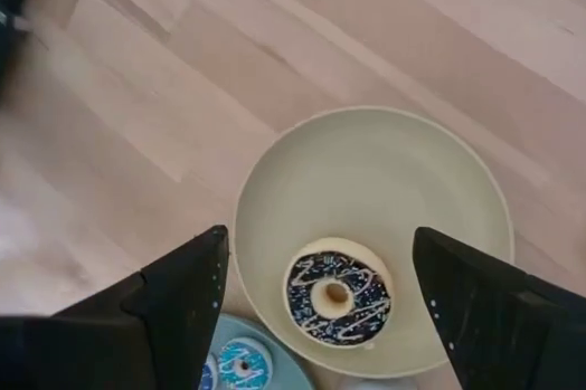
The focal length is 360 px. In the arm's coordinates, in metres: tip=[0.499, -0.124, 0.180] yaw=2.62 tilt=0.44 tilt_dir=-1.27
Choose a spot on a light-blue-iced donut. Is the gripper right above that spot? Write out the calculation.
Light-blue-iced donut: at (245, 360)
Where the gripper would land: (379, 199)
Error right in the image ≈ -0.108 m
Error up in the image ≈ -0.142 m
Image right, in the arm's axes = (cos(yaw), sin(yaw)) = (cos(2.62), sin(2.62)) = (-0.867, 0.498)
Image up, in the arm's axes = (-sin(yaw), cos(yaw)) = (-0.498, -0.867)
Move = error right · image right + error up · image up = -0.108 · (-0.867, 0.498) + (-0.142) · (-0.498, -0.867) = (0.164, 0.069) m
New position = tip + move = (0.499, -0.124) + (0.164, 0.069) = (0.663, -0.055) m
Distance to move = √(0.164² + 0.069²) = 0.178 m
Lined up (within 0.02 m)? 0.178 ≥ 0.02, so no
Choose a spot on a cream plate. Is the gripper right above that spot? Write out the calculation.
Cream plate: at (367, 176)
Where the gripper would land: (379, 199)
Error right in the image ≈ -0.009 m
Error up in the image ≈ 0.016 m
Image right, in the arm's axes = (cos(yaw), sin(yaw)) = (cos(2.62), sin(2.62)) = (-0.867, 0.498)
Image up, in the arm's axes = (-sin(yaw), cos(yaw)) = (-0.498, -0.867)
Move = error right · image right + error up · image up = -0.009 · (-0.867, 0.498) + 0.016 · (-0.498, -0.867) = (0.000, -0.018) m
New position = tip + move = (0.499, -0.124) + (0.000, -0.018) = (0.499, -0.142) m
Distance to move = √(0.000² + (-0.018)²) = 0.018 m
Lined up (within 0.02 m)? 0.018 < 0.02, so yes
